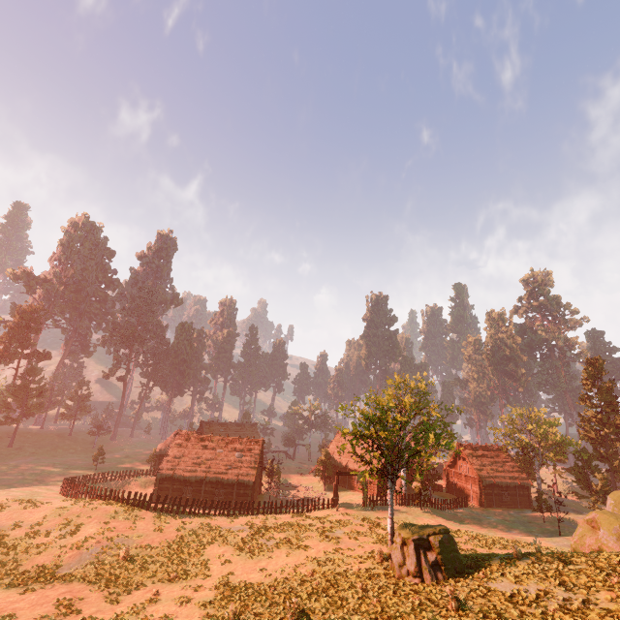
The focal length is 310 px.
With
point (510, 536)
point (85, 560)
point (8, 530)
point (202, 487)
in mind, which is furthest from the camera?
point (202, 487)

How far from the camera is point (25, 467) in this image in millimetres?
45375

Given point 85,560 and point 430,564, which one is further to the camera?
point 85,560

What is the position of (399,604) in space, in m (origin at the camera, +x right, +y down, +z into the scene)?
(3.89, 12.79, 13.45)

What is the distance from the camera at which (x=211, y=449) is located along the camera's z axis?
4247 centimetres

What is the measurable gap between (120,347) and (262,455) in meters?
48.8

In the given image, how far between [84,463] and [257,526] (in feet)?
132

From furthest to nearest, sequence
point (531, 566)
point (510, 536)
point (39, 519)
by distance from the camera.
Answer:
point (510, 536) → point (39, 519) → point (531, 566)

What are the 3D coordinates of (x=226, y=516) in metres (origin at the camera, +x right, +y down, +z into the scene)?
(-8.09, 19.96, 29.92)

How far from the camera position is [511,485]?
44906 millimetres

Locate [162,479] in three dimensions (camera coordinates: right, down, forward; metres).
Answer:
(-18.65, 21.34, 39.12)

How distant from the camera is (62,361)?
7625cm

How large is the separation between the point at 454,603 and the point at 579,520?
1719 inches

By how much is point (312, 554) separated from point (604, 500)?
1618 inches

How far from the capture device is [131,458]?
56344 mm

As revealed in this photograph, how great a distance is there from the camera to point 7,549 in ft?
64.7

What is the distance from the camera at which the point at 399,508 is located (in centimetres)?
3684

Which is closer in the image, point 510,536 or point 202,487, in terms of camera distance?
point 510,536

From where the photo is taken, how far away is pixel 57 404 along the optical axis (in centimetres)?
6662

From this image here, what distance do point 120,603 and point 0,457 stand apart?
51690mm

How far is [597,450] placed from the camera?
158 feet

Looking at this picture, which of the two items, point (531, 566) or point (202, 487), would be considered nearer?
point (531, 566)

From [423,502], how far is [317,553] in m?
23.8
